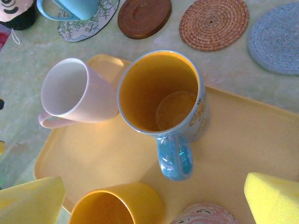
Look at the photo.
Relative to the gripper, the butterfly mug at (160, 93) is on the right.
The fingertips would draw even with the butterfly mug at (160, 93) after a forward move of 7.2 in.
